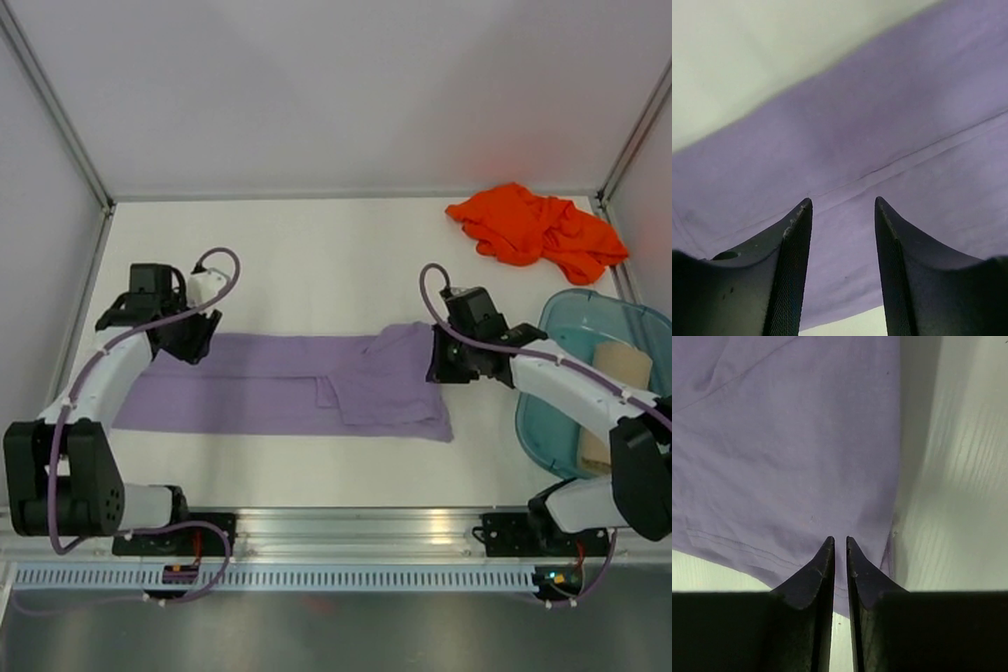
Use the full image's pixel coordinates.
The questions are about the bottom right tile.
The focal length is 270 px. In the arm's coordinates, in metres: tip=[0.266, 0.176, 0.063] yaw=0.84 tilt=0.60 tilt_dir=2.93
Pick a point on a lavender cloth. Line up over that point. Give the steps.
Lavender cloth: at (774, 441)
Going straight down, the gripper lands at: (861, 512)
Offset right in the picture ≈ -0.064 m
Offset up in the picture ≈ 0.046 m
Picture right, in the arm's axes = (cos(yaw), sin(yaw)) = (cos(0.84), sin(0.84)) = (0.667, 0.745)
Picture up, in the arm's axes = (-sin(yaw), cos(yaw)) = (-0.745, 0.667)
Move = offset right * picture right + offset up * picture up = -0.064 * (0.667, 0.745) + 0.046 * (-0.745, 0.667) = (-0.077, -0.017) m
Goal = tip + move = (0.266, 0.176) + (-0.077, -0.017) = (0.189, 0.159) m
Distance to move = sqrt((-0.077)^2 + (-0.017)^2) = 0.079 m
Lined up before the move (within 0.02 m)? 0.079 >= 0.02, so no
